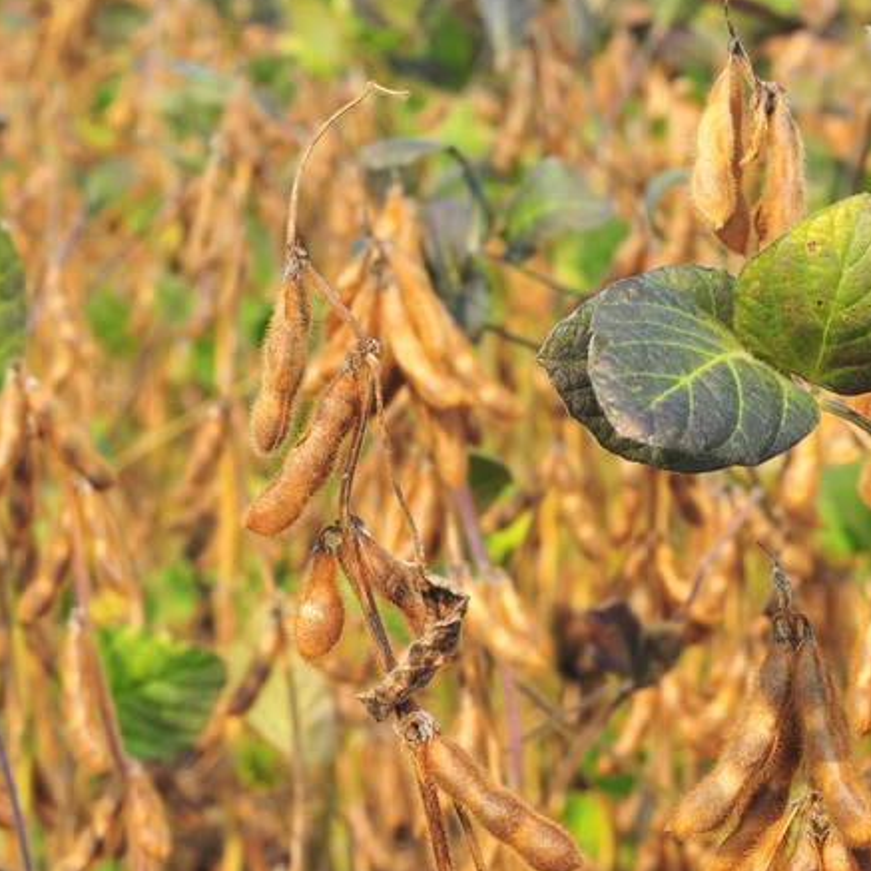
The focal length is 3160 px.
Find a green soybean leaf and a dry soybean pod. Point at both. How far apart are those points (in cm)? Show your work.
Green soybean leaf: pixel (672, 375), depth ≈ 64.3 cm
Dry soybean pod: pixel (742, 746), depth ≈ 67.0 cm
Difference in the image plane ≈ 7.9 cm
Depth difference = 67.0 − 64.3 = 2.7 cm
Total distance = √(difference in the image plane² + depth difference²) = √(7.9² + 2.7²) = 8.3 cm
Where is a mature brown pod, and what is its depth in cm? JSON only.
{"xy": [832, 754], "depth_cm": 66.3}
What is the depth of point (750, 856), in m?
0.690
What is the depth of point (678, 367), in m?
0.646
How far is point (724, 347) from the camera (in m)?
0.661
